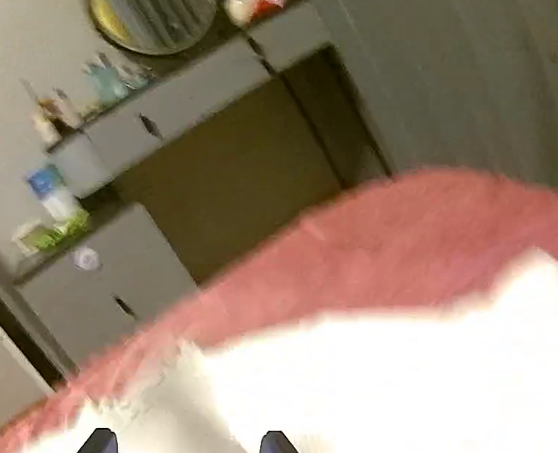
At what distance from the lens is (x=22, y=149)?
60.61 inches

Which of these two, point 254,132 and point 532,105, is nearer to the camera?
point 532,105

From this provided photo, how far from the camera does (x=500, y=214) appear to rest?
0.462 m

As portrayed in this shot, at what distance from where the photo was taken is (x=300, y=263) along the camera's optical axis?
52.6 cm

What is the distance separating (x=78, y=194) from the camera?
4.707 feet

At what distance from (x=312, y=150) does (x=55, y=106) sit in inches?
34.53

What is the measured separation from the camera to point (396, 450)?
260 mm

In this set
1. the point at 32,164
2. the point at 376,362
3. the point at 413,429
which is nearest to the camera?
the point at 413,429

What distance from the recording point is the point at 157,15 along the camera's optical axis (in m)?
1.645

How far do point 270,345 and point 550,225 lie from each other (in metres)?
0.243

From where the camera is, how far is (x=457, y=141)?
1348 mm

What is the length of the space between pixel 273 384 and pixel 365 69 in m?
1.289

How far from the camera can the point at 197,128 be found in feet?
5.712

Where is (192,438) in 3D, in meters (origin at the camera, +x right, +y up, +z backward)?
(-0.056, -0.142, -0.346)

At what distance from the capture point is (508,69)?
106.0 cm

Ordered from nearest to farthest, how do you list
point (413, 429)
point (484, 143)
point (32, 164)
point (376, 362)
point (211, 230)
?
point (413, 429) → point (376, 362) → point (484, 143) → point (32, 164) → point (211, 230)

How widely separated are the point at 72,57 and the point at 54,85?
104mm

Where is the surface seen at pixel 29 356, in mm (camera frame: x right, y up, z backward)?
(-717, -367, -1435)

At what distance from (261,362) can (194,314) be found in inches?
6.69

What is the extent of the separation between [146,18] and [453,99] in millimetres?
970

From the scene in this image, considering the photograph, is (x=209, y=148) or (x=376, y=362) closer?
(x=376, y=362)

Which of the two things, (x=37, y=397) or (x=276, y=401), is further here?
(x=37, y=397)

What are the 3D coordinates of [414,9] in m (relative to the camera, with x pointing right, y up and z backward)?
(0.325, 0.508, -1.181)
